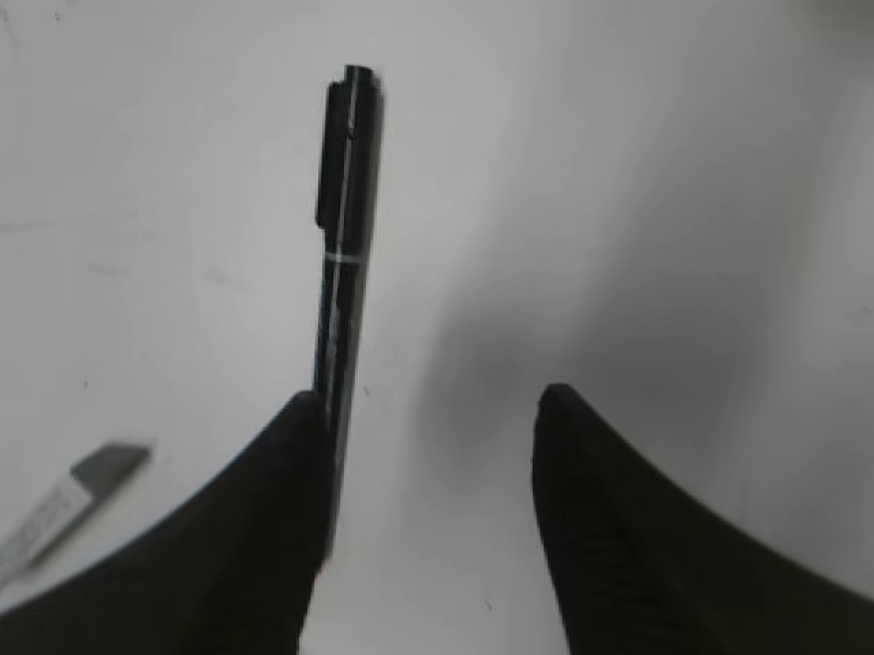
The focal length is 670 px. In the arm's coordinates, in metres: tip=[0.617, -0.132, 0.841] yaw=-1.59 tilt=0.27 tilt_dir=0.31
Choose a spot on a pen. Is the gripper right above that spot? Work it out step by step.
Pen: at (347, 178)
Where the gripper would land: (447, 369)
Error right in the picture ≈ -0.024 m
Error up in the picture ≈ 0.049 m
Picture right, in the arm's axes = (cos(yaw), sin(yaw)) = (cos(-1.59), sin(-1.59)) = (-0.019, -1.000)
Picture up, in the arm's axes = (-sin(yaw), cos(yaw)) = (1.000, -0.019)
Move = error right × picture right + error up × picture up = -0.024 × (-0.019, -1.000) + 0.049 × (1.000, -0.019) = (0.049, 0.023) m
Goal = tip + move = (0.617, -0.132) + (0.049, 0.023) = (0.666, -0.109) m
Length of the move = √(0.049² + 0.023²) = 0.054 m
Lined up (within 0.02 m)? 0.054 ≥ 0.02, so no
